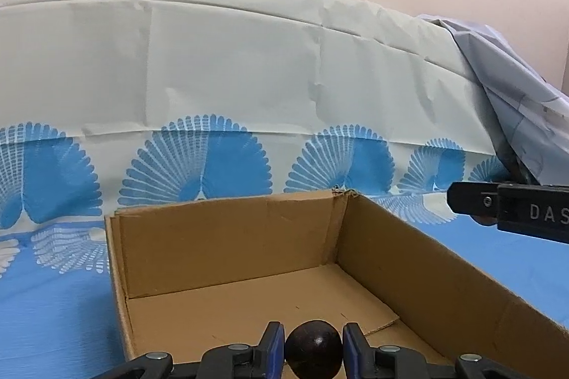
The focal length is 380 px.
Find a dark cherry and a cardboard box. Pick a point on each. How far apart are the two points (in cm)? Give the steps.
Dark cherry: at (313, 346), depth ≈ 13.2 cm
Cardboard box: at (201, 273), depth ≈ 39.5 cm
Offset in the image plane ≈ 12.3 cm
Depth offset = 39.5 - 13.2 = 26.3 cm
Straight-line distance = sqrt(offset in the image plane^2 + depth offset^2) = sqrt(12.3^2 + 26.3^2) = 29.0 cm
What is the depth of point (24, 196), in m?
0.430
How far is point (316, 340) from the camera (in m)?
0.134
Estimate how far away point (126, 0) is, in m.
0.435
